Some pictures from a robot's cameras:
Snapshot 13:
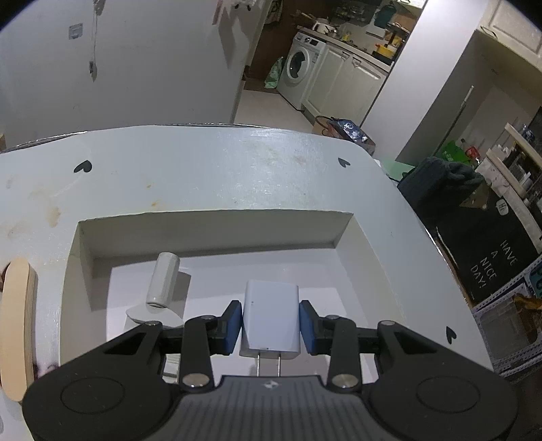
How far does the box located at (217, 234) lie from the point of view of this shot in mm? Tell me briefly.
Roughly 227 mm.
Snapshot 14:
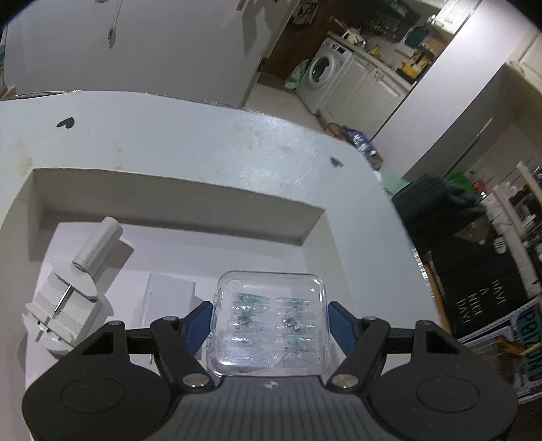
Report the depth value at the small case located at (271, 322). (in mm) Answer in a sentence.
It's about 134 mm away.
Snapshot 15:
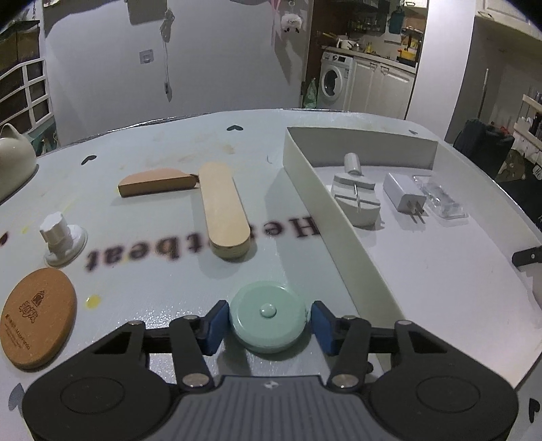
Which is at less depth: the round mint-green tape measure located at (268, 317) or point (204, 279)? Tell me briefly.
The round mint-green tape measure located at (268, 317).
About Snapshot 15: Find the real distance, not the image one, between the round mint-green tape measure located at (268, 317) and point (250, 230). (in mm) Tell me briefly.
About 100 mm apart.
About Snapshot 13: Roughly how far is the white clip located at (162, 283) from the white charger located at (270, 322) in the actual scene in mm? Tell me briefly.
Just about 95 mm.
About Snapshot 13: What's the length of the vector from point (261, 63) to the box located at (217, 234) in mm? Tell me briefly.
roughly 3088 mm
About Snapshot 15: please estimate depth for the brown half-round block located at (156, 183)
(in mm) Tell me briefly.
Roughly 250 mm.
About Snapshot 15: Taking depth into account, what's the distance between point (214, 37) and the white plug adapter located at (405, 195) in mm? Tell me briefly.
Best guess: 968 mm.
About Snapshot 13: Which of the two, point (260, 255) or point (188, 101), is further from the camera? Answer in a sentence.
Point (188, 101), it's more distant.
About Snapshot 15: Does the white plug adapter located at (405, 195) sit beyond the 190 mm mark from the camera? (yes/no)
Yes.
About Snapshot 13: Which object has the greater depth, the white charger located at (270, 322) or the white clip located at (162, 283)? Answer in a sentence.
The white clip is the more distant one.
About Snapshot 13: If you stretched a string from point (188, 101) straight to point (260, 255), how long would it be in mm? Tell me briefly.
Estimated: 876 mm.
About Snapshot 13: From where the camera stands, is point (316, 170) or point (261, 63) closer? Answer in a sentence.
Point (316, 170) is closer.
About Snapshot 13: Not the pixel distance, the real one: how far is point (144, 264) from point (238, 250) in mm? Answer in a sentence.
It's about 93 mm.
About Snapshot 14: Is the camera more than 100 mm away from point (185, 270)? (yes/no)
Yes.
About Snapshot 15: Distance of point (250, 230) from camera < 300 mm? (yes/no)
Yes.
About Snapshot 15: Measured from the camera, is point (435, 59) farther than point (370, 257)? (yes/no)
Yes.
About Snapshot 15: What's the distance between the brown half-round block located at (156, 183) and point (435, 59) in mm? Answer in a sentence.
It's about 1932 mm.
